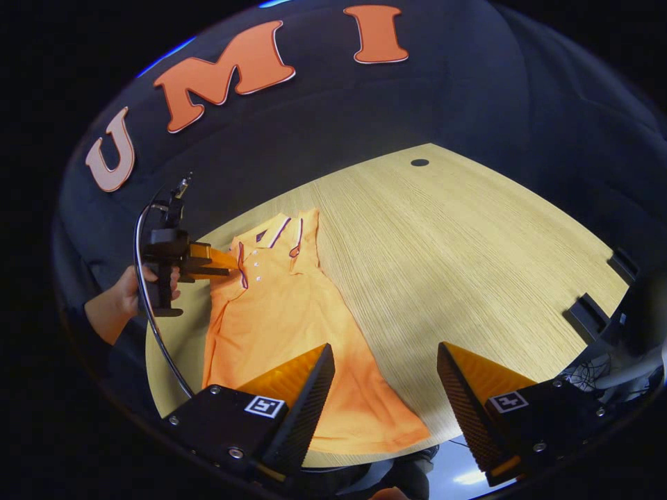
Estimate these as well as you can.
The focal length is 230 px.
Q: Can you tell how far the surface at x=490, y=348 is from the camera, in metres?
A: 0.186
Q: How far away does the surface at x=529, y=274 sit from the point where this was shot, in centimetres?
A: 22.1
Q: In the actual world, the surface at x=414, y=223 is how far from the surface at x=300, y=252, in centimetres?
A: 21.5
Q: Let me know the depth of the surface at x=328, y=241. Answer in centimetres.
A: 42.7
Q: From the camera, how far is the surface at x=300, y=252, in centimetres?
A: 40.6
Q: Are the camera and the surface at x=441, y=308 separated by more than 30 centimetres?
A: no
